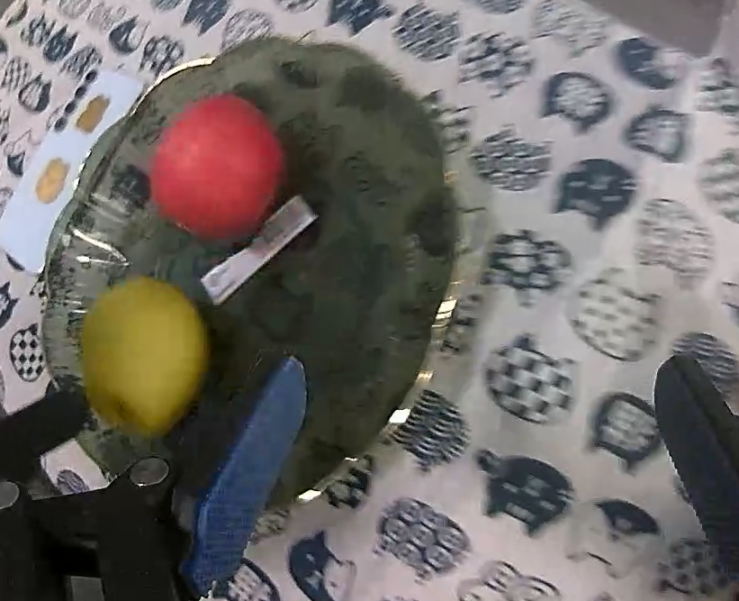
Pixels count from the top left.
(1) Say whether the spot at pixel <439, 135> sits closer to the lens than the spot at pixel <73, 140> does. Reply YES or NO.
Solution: YES
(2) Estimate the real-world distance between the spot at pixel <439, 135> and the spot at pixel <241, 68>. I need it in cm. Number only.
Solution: 16.3
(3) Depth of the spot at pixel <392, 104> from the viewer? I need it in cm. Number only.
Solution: 26.1
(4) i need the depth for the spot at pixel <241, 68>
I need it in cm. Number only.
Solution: 32.3
